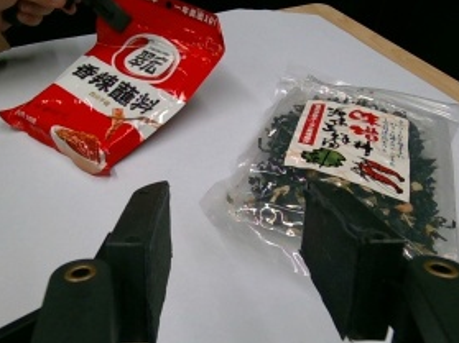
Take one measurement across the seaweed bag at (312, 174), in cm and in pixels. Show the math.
Actual size ≈ 18.5 cm
Endpoints: (235, 173), (453, 178)
Size in the image = √((453 - 235)² + (178 - 173)²) = 218 px
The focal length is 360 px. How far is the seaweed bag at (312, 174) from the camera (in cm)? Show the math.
Distance = focal length · actual size / size in the image = 360 · 18.5 / 218 = 30.6 cm
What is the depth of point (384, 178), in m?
0.285
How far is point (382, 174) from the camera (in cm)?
28.9
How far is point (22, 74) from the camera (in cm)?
43.9
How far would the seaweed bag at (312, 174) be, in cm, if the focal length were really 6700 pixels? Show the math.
Distance = focal length · actual size / size in the image = 6700 · 18.5 / 218 = 568.6 cm
